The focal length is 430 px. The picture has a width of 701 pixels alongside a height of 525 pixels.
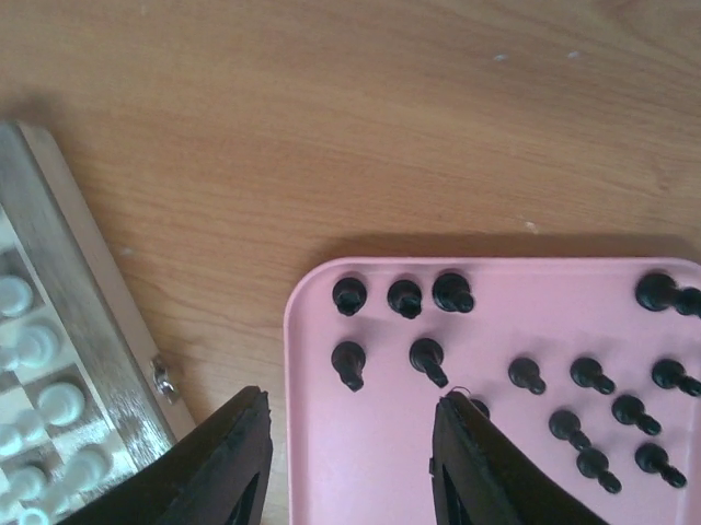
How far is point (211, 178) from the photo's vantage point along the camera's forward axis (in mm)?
217

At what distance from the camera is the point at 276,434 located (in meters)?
0.233

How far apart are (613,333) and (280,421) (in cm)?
18.2

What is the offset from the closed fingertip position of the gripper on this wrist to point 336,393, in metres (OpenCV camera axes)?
(-0.009, 0.036, 0.132)

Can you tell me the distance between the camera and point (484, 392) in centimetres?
22.6

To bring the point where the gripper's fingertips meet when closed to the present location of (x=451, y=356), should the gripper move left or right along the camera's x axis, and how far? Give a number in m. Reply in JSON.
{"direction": "right", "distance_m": 0.052}

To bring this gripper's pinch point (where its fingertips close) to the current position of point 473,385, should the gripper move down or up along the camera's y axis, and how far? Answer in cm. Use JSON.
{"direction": "down", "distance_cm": 3.2}

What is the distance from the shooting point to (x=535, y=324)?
0.725ft

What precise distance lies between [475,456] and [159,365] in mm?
199

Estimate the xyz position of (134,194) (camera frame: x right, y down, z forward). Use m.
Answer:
(-0.111, -0.035, 0.218)

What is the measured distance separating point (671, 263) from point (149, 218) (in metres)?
0.262

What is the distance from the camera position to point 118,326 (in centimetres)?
20.5

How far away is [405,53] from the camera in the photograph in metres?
0.208

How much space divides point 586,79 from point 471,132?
61mm

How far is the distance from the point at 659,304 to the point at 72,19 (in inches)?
12.58

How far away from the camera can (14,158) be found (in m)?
0.193

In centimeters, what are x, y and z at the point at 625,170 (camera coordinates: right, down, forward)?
(13.8, -4.6, 21.3)

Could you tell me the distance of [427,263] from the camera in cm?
20.7

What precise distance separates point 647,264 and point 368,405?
0.520 ft

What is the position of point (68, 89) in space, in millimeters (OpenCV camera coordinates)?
(-141, -86, 212)

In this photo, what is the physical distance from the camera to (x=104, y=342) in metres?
0.203

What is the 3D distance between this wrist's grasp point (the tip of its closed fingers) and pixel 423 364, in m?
0.121
